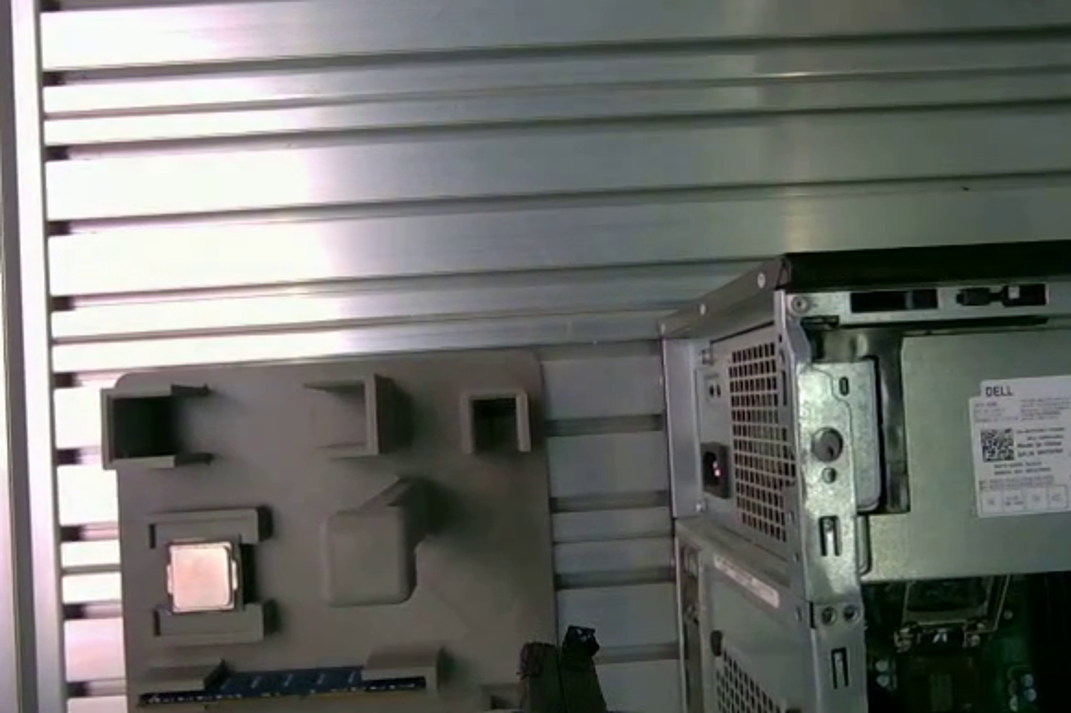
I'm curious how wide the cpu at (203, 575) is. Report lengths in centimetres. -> About 3.5 cm.
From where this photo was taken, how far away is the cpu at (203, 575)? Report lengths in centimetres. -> About 35.7 cm.
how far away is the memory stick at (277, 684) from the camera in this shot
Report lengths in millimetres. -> About 354 mm.
